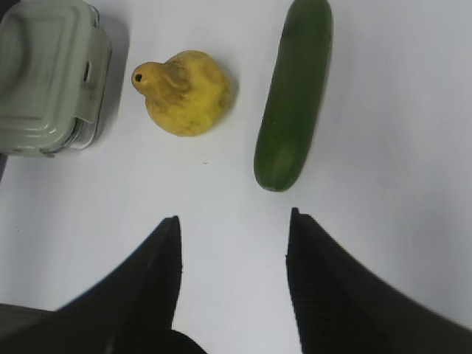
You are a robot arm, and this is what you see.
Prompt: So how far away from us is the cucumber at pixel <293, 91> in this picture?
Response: About 28.6 cm

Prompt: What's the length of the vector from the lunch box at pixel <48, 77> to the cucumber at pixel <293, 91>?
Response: About 21.0 cm

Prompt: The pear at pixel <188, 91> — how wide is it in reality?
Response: About 7.2 cm

